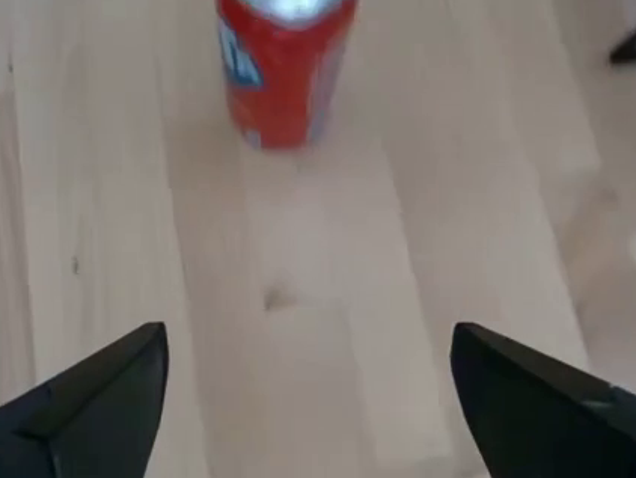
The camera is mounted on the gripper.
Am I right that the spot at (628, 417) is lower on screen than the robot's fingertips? Yes.
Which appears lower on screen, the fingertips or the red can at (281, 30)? The fingertips.
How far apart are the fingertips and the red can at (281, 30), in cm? Approximately 14.6 centimetres.
